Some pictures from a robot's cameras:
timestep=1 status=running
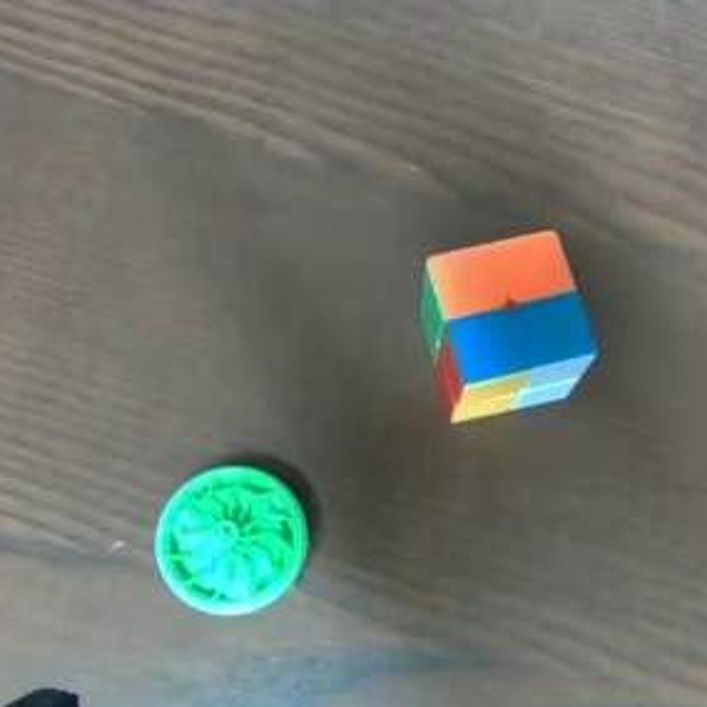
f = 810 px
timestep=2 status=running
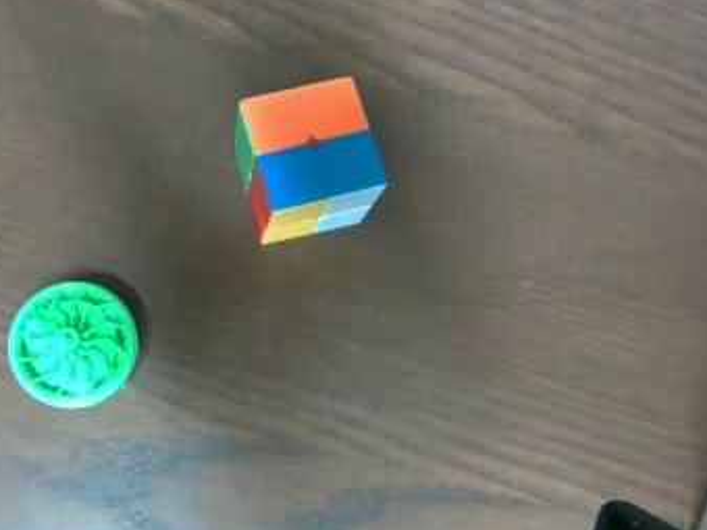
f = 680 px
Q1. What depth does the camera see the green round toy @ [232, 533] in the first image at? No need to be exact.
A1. ~28cm

